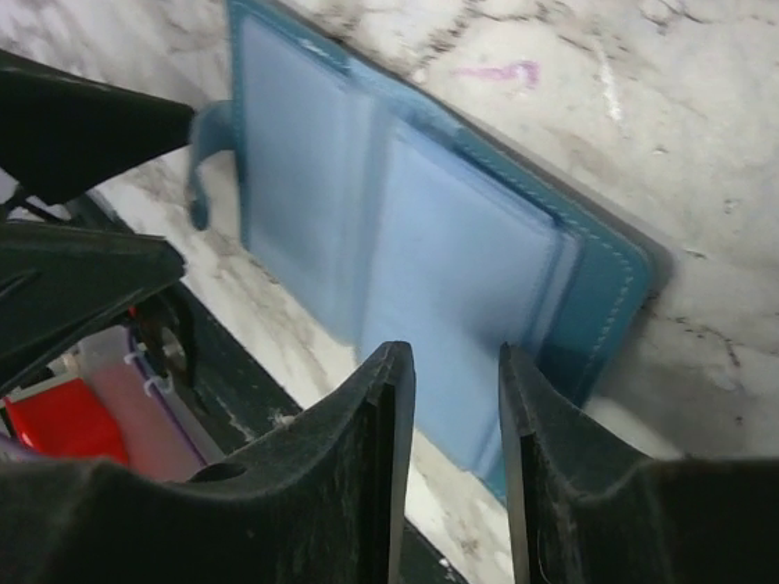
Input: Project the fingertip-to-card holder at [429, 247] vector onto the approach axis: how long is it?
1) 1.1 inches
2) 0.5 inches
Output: 1
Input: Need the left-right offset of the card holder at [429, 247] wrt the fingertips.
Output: left 0.3 inches
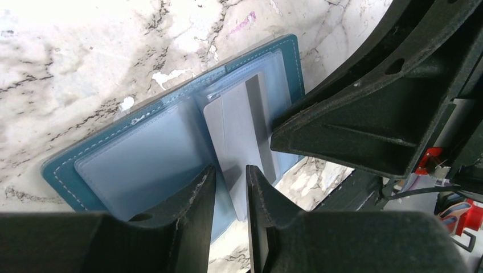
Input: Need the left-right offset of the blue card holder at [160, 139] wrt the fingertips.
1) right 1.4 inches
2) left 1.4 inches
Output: 2
